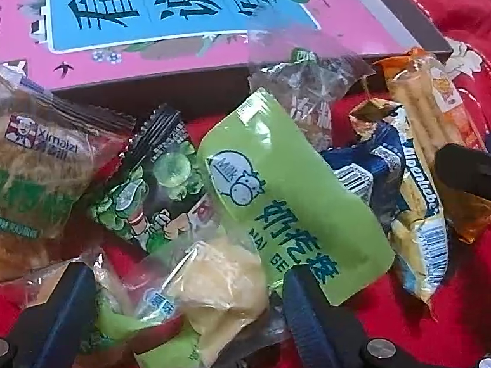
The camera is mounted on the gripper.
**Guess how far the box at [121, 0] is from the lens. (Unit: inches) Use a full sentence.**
Looking through the camera, the box at [121, 0] is about 8.7 in away.

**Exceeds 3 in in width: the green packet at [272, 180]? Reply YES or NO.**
NO.

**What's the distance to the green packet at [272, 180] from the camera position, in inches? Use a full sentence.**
The green packet at [272, 180] appears at a camera distance of 4.6 in.

